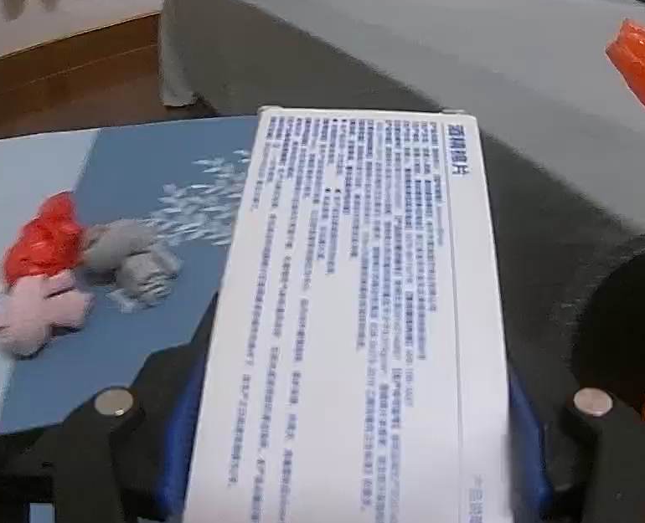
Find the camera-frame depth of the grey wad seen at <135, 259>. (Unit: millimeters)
~334 millimeters

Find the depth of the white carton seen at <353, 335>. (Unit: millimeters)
~93 millimeters

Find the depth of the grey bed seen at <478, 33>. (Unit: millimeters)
~840 millimeters

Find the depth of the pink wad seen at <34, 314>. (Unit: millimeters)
~287 millimeters

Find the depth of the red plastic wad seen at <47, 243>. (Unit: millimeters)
~326 millimeters

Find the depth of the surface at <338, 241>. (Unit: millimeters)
~103 millimeters

